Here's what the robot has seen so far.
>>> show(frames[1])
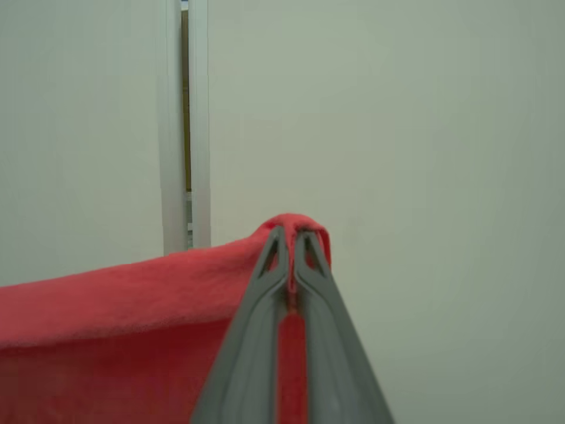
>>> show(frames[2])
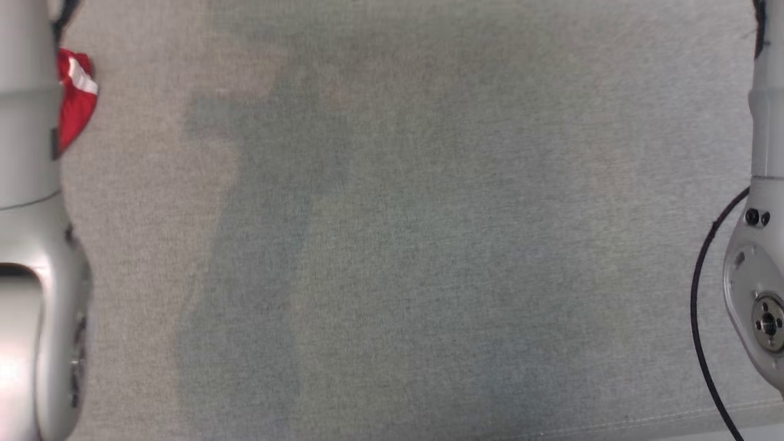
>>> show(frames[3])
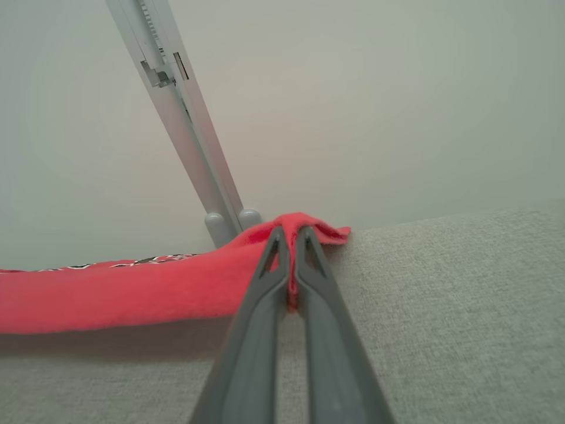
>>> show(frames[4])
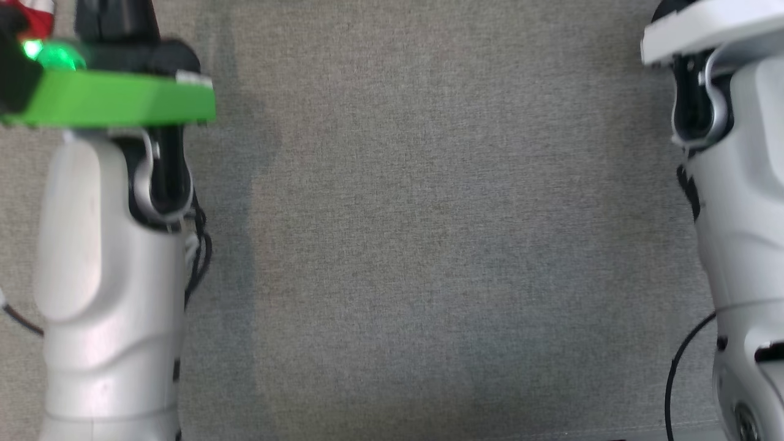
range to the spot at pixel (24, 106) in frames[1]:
45.5 centimeters.
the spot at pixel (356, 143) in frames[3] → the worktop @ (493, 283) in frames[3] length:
31.6 centimeters.
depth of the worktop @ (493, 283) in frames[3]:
17.0 centimeters.
